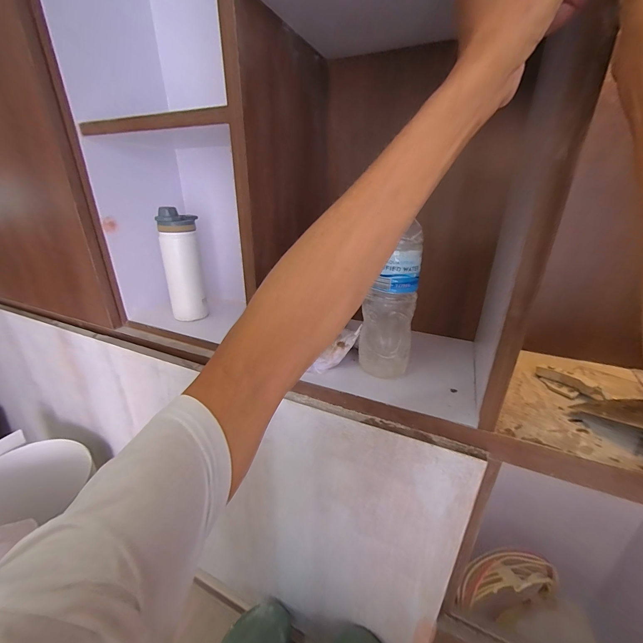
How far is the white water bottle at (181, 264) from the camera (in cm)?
63.7
